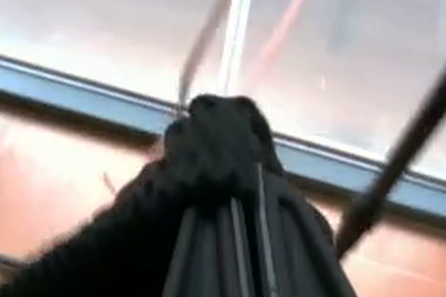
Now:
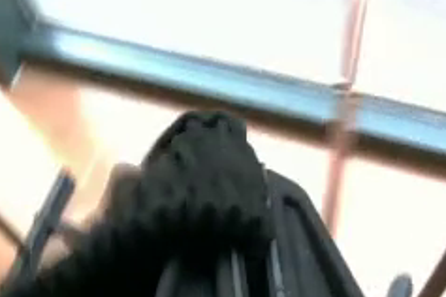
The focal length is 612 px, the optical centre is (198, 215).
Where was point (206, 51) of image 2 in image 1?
[93, 76]
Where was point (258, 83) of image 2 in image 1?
[143, 109]
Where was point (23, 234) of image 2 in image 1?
out of view
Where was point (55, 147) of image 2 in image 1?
out of view
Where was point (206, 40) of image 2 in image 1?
[93, 66]
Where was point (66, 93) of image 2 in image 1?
out of view
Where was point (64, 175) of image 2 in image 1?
out of view
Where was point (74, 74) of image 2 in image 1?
out of view
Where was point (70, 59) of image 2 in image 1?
out of view
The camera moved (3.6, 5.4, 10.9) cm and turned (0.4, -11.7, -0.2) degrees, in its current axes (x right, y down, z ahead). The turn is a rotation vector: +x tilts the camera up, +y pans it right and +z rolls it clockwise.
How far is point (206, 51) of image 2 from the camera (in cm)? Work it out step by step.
Same point in image 1: (93, 76)
Lens distortion: small
Corrected for the turn = (93, 76) rotated by (-0.4, 11.7, 0.2) degrees = (220, 82)
Shift in y = 82 - 51 = 31 px
Pixels from centre = 82 - 215 = -133 px
Depth = (focal length * move down - pixels from centre * move ahead) / shift = (612 * 5.4 - (-133) * 10.9) / 31 = (3304.8 - (-1449.7)) / 31 = 4754.5 / 31 = 153.4 cm
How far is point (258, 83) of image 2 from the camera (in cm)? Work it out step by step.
Same point in image 1: (143, 109)
Lens distortion: small
Corrected for the turn = (143, 109) rotated by (-0.4, 11.7, 0.2) degrees = (269, 113)
Shift in y = 113 - 83 = 30 px
Pixels from centre = 113 - 215 = -102 px
Depth = (focal length * move down - pixels from centre * move ahead) / shift = (612 * 5.4 - (-102) * 10.9) / 30 = (3304.8 - (-1111.8)) / 30 = 4416.6 / 30 = 147.2 cm
